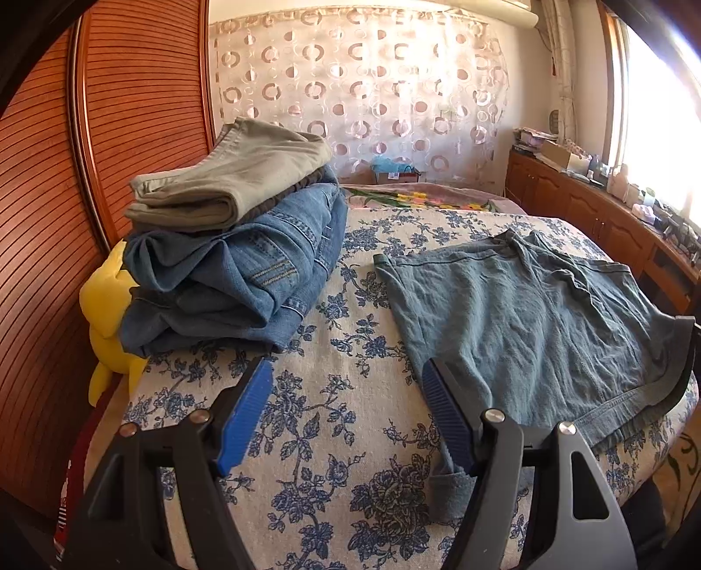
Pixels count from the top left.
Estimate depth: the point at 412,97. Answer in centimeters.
~158.9 cm

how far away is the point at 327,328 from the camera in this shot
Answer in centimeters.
~23.0 cm

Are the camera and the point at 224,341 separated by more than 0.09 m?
Yes

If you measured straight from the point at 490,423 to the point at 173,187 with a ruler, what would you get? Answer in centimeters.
~21.6 cm

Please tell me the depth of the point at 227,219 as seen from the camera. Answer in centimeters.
~14.0 cm

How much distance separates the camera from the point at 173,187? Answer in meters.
~0.149 m

